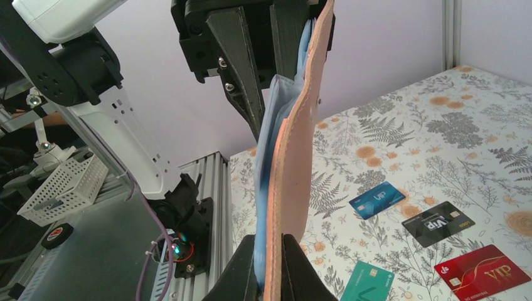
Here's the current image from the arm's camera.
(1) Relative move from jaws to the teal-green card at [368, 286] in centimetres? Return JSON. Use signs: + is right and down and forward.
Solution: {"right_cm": 13.6, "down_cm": 26.0, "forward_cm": 19.1}
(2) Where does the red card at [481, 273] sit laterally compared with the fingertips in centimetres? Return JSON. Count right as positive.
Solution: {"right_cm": 26.7}
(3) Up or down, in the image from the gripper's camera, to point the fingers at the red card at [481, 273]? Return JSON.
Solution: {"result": "down"}
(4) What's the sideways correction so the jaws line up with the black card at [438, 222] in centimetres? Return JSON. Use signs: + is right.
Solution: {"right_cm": 25.7}
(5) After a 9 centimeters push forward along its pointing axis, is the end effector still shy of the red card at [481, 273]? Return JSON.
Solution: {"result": true}
